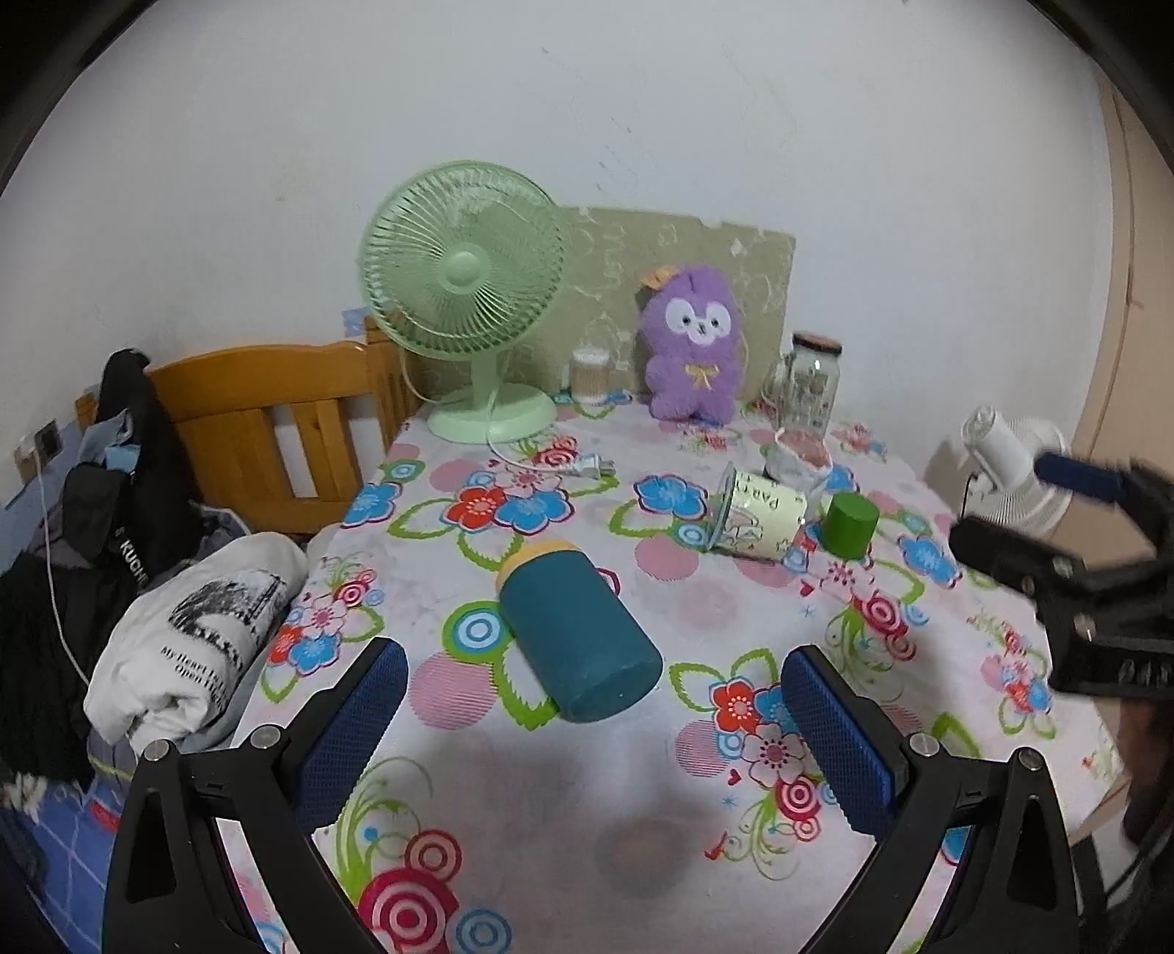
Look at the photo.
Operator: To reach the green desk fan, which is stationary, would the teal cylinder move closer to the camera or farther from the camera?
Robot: farther
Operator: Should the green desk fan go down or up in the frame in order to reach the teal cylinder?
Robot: down
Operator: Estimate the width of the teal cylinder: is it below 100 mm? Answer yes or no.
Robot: yes
